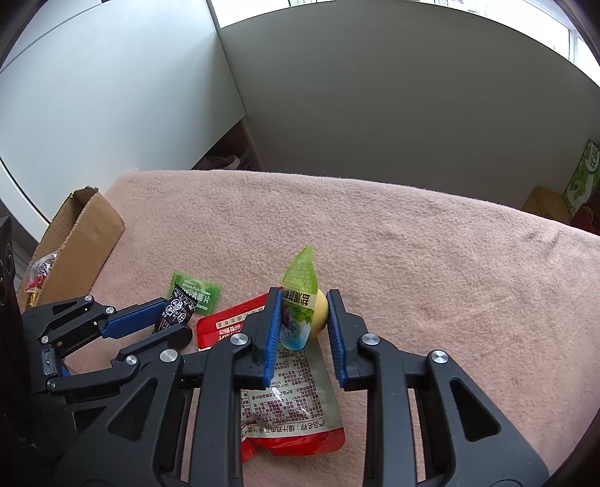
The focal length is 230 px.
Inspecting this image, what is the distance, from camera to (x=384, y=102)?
48.8 centimetres

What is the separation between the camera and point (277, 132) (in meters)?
0.70

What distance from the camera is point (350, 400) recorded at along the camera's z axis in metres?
0.10

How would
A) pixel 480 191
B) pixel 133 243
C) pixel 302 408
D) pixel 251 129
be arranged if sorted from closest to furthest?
pixel 302 408, pixel 133 243, pixel 480 191, pixel 251 129

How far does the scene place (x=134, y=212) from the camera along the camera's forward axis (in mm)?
245

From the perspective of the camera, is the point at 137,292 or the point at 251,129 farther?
the point at 251,129

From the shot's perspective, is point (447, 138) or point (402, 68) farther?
point (447, 138)

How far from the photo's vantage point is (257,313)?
9.8 centimetres

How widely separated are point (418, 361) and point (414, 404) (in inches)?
2.03

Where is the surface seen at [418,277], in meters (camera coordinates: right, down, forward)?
(0.074, 0.025, 0.131)

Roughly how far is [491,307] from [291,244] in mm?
148

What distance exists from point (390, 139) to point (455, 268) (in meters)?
0.55

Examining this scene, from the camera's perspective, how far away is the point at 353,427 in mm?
88

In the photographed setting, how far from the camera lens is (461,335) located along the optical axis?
0.336ft

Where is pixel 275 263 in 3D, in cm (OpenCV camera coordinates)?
(-1.7, 1.8, 15.9)

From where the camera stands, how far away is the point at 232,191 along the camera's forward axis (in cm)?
21.7

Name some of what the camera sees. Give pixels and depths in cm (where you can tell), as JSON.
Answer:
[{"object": "open cardboard box", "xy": [81, 240]}, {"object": "green jelly cup", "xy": [302, 300], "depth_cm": 10.0}]

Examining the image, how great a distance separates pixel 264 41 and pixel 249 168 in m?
0.46
